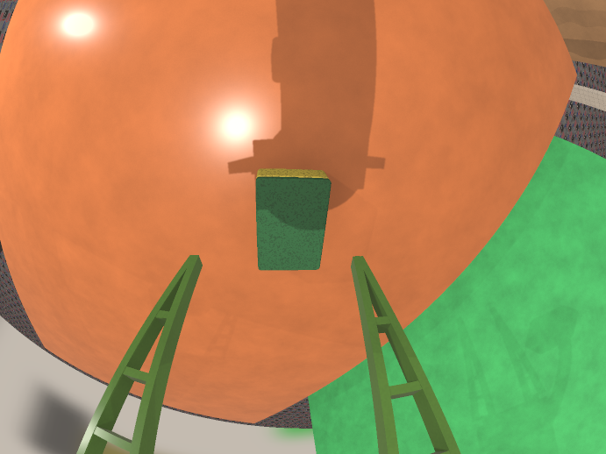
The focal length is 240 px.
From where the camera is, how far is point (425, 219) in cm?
23.9

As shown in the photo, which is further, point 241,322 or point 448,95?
point 241,322

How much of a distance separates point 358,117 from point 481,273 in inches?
20.36

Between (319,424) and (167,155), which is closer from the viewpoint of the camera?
(167,155)

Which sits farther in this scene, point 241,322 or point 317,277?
point 241,322

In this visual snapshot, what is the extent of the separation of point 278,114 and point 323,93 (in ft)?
0.13

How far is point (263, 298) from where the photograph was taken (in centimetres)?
26.9

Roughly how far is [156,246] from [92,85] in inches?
6.93

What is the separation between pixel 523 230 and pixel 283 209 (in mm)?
564

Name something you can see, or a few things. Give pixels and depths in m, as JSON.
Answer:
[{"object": "sponge", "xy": [291, 218], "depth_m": 0.188}]

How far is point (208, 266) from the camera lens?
0.777 feet

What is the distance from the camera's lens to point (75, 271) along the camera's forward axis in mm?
220

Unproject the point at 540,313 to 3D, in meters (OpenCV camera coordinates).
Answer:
(0.475, 0.172, 0.285)

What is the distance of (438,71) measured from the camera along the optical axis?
15.9cm

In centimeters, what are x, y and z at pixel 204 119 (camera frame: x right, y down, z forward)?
(-7.7, -8.5, 16.5)

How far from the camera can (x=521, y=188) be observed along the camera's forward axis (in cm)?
23.6

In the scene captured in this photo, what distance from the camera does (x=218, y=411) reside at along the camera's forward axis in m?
0.50

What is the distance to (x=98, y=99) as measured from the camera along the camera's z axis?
13.4 centimetres
